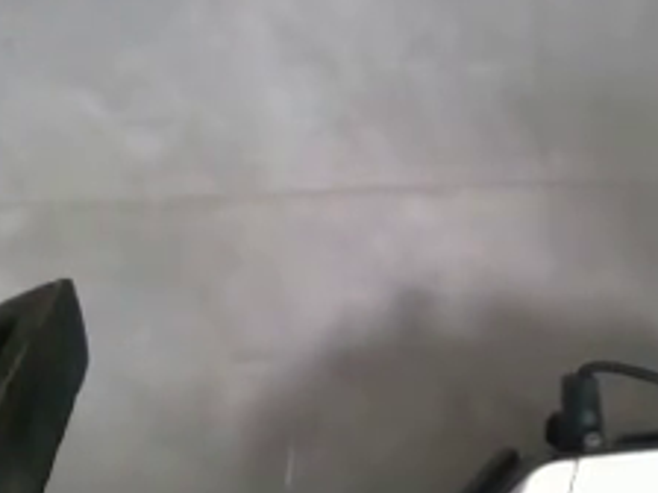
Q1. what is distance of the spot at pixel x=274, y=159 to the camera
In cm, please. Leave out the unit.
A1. 82.2

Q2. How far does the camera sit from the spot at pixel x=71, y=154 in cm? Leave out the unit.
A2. 81.2

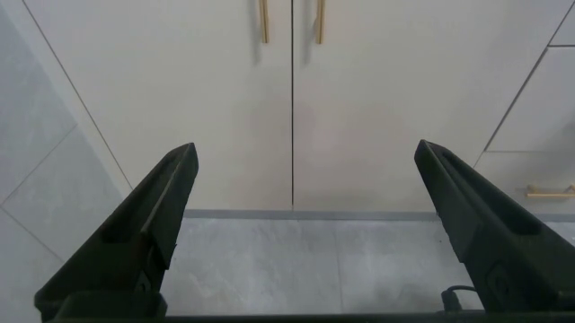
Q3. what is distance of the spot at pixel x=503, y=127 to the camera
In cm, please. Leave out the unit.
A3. 58.8

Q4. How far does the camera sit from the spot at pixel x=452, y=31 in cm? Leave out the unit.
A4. 45.7

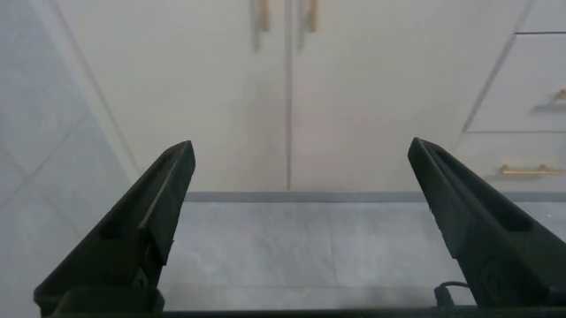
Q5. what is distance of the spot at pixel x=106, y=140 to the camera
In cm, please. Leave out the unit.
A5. 69.0

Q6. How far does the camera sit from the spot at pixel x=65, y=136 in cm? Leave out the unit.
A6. 57.4

